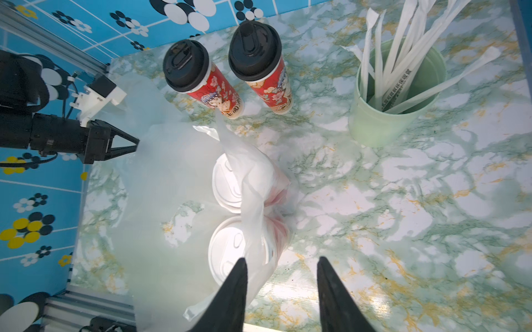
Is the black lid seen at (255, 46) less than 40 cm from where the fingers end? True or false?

true

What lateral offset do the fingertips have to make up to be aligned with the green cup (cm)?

Roughly 15.0 cm right for the green cup.

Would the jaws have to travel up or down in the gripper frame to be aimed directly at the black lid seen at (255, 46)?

Move the gripper up.

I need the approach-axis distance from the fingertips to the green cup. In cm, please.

I'd say 21.5 cm.

